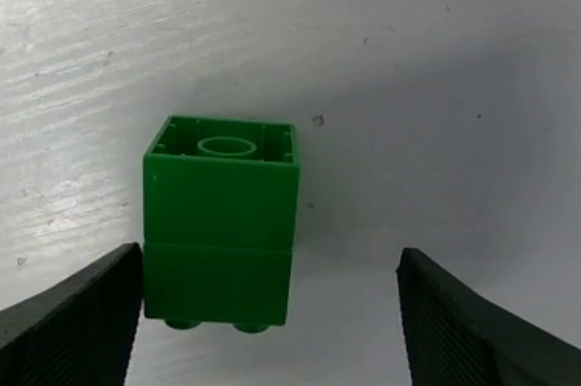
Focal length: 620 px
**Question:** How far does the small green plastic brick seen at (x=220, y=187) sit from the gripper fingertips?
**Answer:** 3.3 cm.

